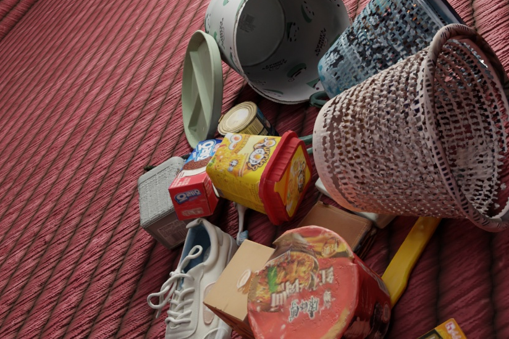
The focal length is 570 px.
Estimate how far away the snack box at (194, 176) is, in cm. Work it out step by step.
Edges: (199, 142), (194, 218)
Real size across the line of sight: about 12.4 cm
Size in the image = sqrt((199 - 194)^2 + (218 - 142)^2) = 76 px
Distance from the camera = focal length * real size / size in the image = 570 * 12.4 / 76 = 93.0 cm
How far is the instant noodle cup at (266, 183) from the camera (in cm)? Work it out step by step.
Edges: (206, 171), (313, 171)
Real size across the line of sight: about 15.8 cm
Size in the image = 313 - 206 = 107 px
Distance from the camera = focal length * real size / size in the image = 570 * 15.8 / 107 = 84.2 cm
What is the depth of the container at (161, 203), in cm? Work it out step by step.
Edges: (164, 161), (171, 249)
Real size across the line of sight: about 14.6 cm
Size in the image = sqrt((171 - 164)^2 + (249 - 161)^2) = 88 px
Distance from the camera = focal length * real size / size in the image = 570 * 14.6 / 88 = 94.6 cm
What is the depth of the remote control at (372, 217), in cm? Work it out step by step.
Edges: (314, 185), (389, 223)
Real size across the line of sight: about 11.6 cm
Size in the image = sqrt((389 - 314)^2 + (223 - 185)^2) = 84 px
Distance from the camera = focal length * real size / size in the image = 570 * 11.6 / 84 = 78.7 cm
